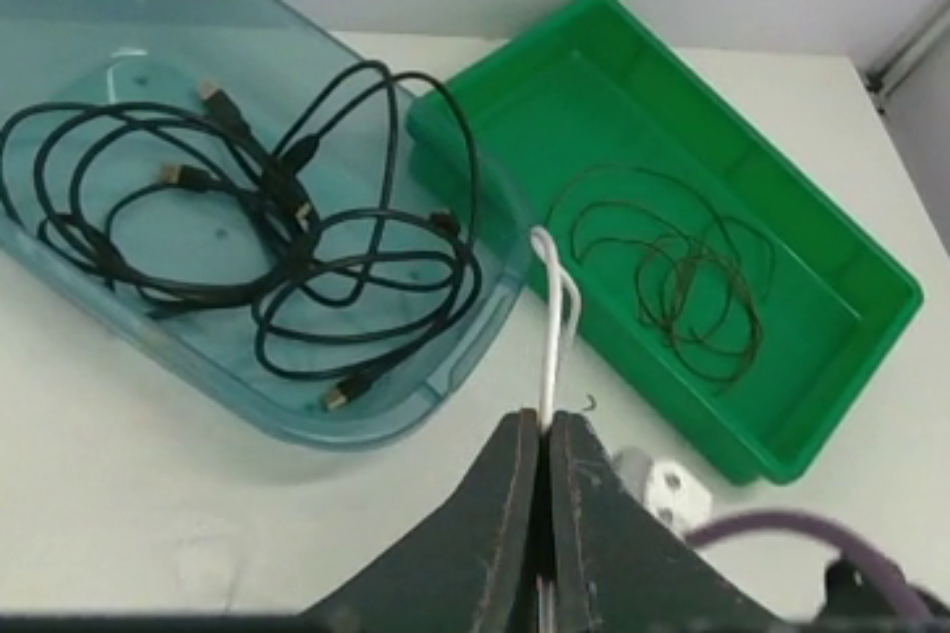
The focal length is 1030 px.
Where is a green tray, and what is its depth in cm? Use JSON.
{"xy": [587, 103], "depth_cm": 87.5}
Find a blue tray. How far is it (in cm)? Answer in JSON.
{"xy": [116, 17], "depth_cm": 68.9}
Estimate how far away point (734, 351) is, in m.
0.802
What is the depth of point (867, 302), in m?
0.855
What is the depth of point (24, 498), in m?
0.561
